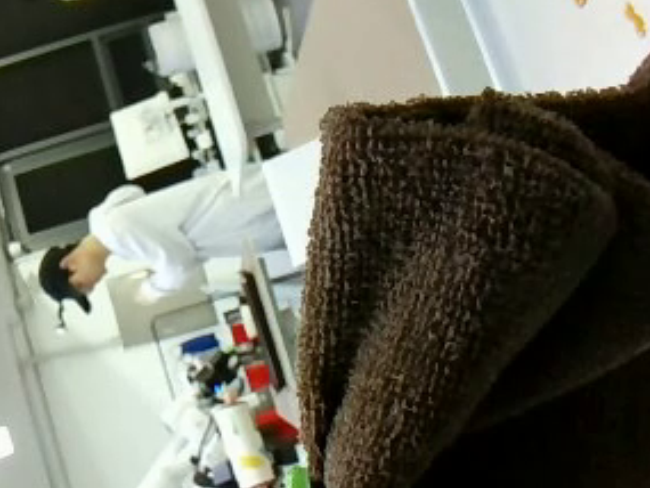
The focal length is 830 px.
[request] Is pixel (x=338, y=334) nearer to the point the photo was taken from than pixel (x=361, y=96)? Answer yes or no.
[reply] yes
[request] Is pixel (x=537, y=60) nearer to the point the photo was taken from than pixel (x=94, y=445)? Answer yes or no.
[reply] yes
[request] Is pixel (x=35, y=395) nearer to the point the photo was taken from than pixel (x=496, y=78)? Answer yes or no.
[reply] no
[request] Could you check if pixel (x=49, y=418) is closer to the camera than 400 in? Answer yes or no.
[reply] yes
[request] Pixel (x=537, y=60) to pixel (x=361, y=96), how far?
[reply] 14.2 in
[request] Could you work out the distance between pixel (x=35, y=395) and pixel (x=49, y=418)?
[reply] 7.9 in
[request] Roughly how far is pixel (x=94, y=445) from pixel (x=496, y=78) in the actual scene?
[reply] 223.0 in
